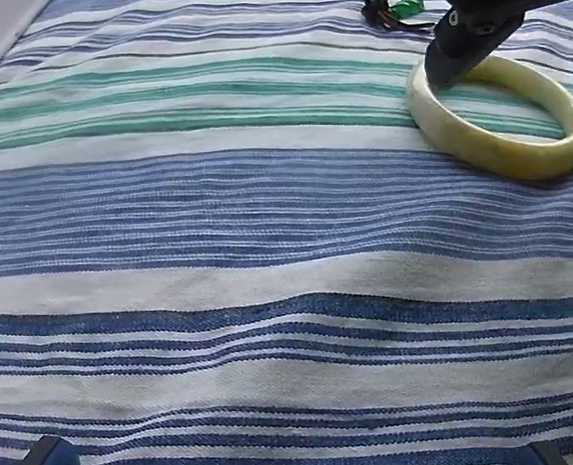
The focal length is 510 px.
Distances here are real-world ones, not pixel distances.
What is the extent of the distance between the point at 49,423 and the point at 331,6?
9.54 inches

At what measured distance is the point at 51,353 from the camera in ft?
0.397

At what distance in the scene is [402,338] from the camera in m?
0.125

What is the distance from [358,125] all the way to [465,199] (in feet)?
0.163

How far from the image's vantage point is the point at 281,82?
0.204 meters

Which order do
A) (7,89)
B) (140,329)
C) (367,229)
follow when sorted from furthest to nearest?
(7,89), (367,229), (140,329)

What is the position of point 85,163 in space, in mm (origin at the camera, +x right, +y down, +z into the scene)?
(-72, -26, 173)

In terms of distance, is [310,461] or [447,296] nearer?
[310,461]

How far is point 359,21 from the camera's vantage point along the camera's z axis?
247mm

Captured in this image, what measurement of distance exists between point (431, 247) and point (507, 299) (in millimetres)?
27

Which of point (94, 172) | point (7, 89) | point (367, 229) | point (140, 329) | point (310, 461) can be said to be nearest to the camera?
point (310, 461)

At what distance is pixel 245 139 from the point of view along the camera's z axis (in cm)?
17.8

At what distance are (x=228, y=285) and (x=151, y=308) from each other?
22 mm

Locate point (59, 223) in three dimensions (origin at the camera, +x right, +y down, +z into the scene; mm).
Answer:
(-73, -4, 153)

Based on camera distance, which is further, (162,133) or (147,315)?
(162,133)

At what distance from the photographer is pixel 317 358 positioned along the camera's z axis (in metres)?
0.119

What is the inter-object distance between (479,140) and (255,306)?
0.324ft

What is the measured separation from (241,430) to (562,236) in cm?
11.7

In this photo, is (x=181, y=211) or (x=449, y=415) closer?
(x=449, y=415)

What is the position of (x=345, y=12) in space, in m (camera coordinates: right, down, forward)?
(0.030, -0.118, 0.254)

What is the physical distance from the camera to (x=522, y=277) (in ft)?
0.452

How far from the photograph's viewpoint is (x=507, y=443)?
10.5 centimetres

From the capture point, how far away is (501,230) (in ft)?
0.492
